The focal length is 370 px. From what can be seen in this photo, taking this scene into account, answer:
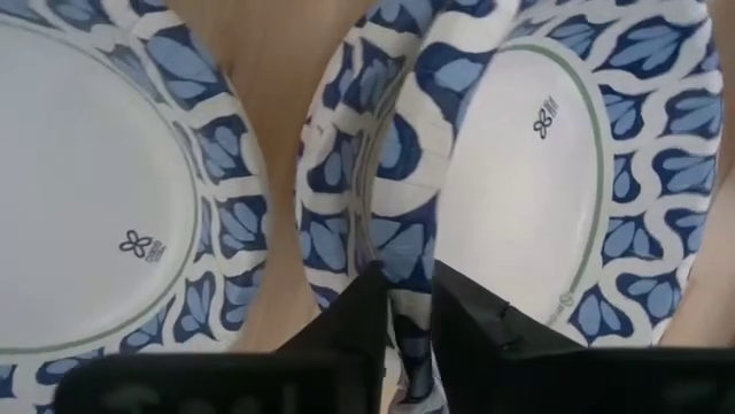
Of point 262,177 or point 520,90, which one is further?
point 520,90

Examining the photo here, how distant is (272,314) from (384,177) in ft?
0.43

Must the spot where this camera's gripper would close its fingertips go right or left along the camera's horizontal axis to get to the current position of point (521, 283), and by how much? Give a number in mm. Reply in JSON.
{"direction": "right", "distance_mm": 66}

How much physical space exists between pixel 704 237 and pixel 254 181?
291mm

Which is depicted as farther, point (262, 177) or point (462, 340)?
point (262, 177)

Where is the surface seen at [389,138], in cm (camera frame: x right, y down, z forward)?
(0.5, -1.5, 7.8)

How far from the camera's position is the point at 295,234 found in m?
0.18

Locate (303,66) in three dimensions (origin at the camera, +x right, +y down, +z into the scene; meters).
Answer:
(-0.027, -0.061, 0.160)

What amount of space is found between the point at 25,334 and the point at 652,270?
11.02 inches

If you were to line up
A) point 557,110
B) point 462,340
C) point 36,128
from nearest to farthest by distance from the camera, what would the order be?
point 462,340 < point 36,128 < point 557,110

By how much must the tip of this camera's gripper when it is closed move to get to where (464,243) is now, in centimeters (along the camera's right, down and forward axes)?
(3.5, -0.2, 6.8)

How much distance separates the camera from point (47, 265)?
0.15m

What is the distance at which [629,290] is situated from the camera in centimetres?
17.4

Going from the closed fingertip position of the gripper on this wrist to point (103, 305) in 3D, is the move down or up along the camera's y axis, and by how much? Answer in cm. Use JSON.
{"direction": "down", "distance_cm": 2.4}

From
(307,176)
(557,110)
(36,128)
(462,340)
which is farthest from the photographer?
(557,110)

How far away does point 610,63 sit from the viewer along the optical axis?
16.3 centimetres

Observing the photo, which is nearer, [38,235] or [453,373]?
[453,373]

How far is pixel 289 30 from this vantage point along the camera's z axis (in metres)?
0.15

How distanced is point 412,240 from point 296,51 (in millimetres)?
113

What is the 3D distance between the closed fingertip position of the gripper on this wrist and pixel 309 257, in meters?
0.03

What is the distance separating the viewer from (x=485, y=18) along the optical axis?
2.94 inches

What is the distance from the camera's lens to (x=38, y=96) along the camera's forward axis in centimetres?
13.9

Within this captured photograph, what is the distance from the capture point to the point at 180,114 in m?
0.12

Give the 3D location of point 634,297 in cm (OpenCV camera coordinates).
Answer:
(12.5, 4.1, 17.3)

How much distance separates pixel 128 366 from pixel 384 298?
55mm

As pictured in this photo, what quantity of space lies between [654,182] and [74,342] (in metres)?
0.27

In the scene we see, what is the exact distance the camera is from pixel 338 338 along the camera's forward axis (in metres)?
0.06
